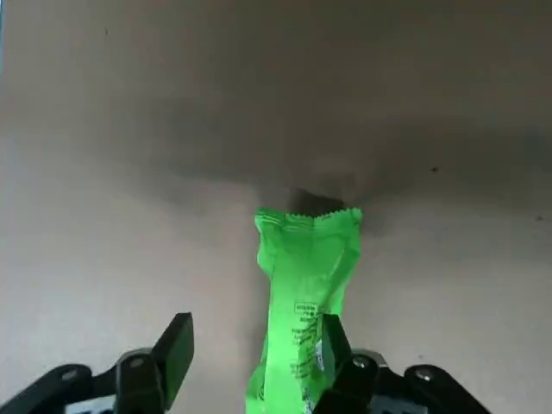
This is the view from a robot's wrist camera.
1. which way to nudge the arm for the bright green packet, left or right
right
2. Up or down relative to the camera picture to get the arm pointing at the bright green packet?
up
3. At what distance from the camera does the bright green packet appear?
roughly 146 mm
